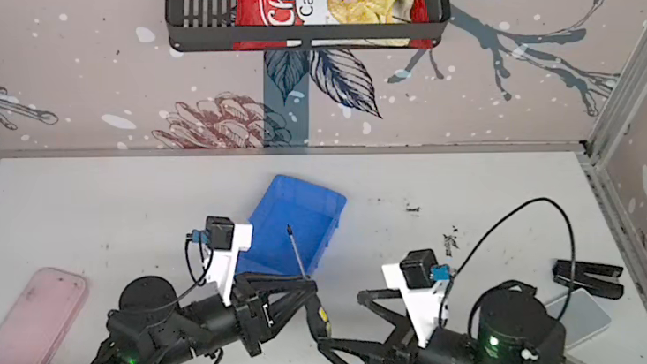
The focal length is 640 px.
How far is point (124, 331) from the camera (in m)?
0.615
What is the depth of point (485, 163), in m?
1.251
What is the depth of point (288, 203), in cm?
113.8
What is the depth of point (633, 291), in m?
1.049
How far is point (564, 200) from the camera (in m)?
1.167
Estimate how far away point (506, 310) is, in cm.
57.6
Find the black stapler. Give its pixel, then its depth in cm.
(594, 278), 102.1 cm
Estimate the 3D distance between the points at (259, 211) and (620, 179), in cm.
71.5
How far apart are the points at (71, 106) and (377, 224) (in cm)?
60.6
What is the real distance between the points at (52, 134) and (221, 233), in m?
0.690
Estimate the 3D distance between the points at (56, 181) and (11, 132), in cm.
13.6
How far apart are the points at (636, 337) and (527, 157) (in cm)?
38.3
